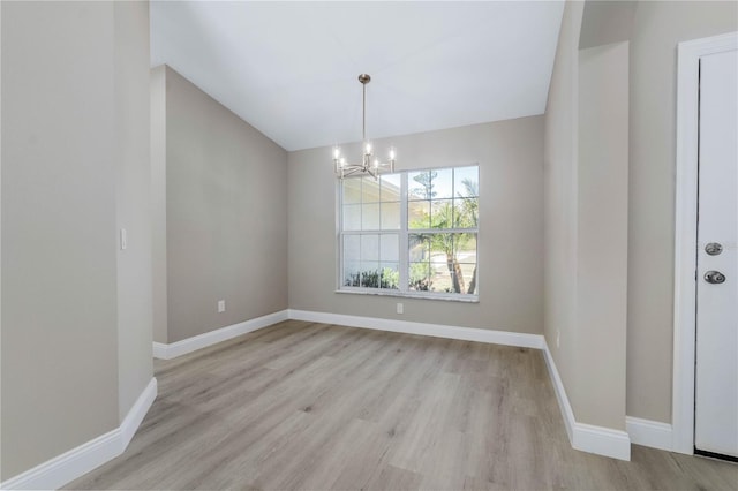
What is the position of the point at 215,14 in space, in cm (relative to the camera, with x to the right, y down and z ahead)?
(-122, -183, 248)

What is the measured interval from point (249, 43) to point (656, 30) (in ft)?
9.32

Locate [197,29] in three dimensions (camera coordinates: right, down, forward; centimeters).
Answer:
(-144, -181, 263)

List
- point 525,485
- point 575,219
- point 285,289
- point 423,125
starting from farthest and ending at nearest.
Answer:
point 285,289 > point 423,125 > point 575,219 > point 525,485

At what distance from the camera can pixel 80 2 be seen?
4.94 feet

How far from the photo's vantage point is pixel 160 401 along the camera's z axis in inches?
85.9

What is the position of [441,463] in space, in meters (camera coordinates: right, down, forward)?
(0.36, 1.09, 1.56)

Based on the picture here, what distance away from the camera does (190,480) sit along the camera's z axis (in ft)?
4.76

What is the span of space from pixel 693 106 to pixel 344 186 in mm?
3440

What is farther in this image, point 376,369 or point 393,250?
point 393,250

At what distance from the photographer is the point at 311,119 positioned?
12.4 ft

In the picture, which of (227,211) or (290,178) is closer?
(227,211)

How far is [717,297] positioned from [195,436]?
2.87m

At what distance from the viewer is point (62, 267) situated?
145 centimetres

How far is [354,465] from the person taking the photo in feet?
5.10

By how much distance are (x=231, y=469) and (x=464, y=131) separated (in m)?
3.64

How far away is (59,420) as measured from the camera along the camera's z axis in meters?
1.43

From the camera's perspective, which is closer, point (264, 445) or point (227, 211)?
point (264, 445)

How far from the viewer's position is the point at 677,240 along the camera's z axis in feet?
5.34

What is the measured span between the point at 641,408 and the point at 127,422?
111 inches

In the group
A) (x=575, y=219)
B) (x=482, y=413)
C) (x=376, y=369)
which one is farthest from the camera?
(x=376, y=369)

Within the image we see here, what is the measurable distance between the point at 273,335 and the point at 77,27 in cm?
310

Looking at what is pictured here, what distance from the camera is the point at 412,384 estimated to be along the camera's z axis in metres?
2.48
